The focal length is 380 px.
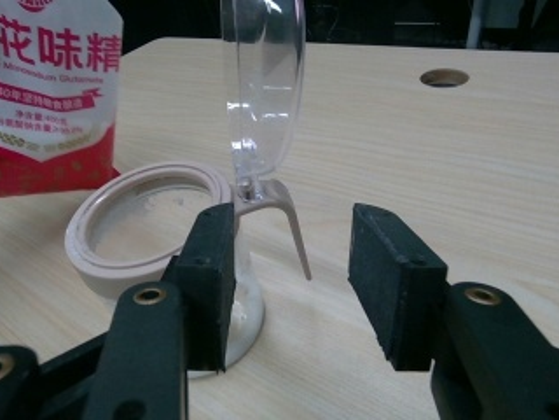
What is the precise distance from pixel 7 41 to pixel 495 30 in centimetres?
165.7

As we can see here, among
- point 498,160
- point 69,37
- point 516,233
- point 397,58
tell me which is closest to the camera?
point 69,37

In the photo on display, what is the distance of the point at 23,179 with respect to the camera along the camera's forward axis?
266 millimetres

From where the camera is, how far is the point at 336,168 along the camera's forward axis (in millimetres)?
329

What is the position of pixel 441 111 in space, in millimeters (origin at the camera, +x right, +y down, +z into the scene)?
(156, -96, 374)

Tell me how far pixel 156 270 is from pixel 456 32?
6.785 feet

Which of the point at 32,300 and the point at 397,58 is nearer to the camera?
the point at 32,300

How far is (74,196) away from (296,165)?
0.704ft

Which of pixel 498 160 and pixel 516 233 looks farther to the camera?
pixel 498 160

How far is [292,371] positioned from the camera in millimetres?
202

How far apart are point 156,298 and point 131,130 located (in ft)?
1.366

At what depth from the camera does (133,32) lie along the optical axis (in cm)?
150.3

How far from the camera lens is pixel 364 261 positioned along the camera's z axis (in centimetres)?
9.6

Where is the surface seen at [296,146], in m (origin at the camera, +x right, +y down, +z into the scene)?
(0.016, -0.061, 0.366)

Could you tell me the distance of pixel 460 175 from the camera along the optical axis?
30.0cm

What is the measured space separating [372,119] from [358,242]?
1.000 ft

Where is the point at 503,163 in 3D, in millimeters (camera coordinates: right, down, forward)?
(175, -36, 303)

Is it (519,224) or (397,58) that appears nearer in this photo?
(519,224)

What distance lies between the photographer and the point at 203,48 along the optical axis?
631 millimetres

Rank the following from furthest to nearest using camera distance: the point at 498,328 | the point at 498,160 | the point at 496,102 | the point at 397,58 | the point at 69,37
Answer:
1. the point at 397,58
2. the point at 496,102
3. the point at 498,160
4. the point at 69,37
5. the point at 498,328

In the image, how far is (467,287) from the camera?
0.074 m

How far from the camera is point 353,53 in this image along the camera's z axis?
1.687 ft

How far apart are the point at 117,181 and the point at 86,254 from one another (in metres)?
0.050
